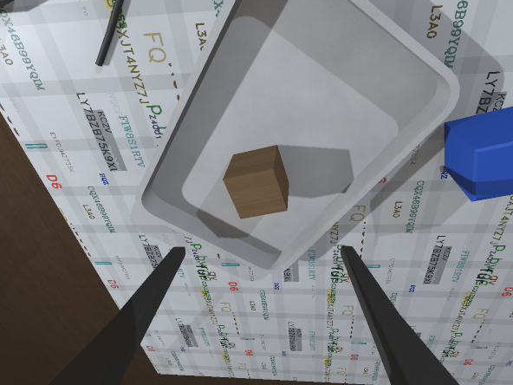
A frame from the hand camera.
**How far forward along the gripper's axis does the tray seen at column 295, row 101 sit relative to the gripper's fingertips (inches)?**
roughly 3.4 inches

**The block seen at column 509, row 151 right of the gripper? Return a boolean.**
true

**What direction, left or right, puts the gripper in line with the tray seen at column 295, row 101?**
right

**What is the Euclidean distance from the gripper fingertips to the cube seen at column 257, row 182 (inches)?**
roughly 2.6 inches

**Estimate the distance between the camera and the block seen at column 509, row 151. Report lengths in inches.**
roughly 6.8 inches

**Camera distance of point column 342, row 121 (inches)?**
roughly 8.6 inches

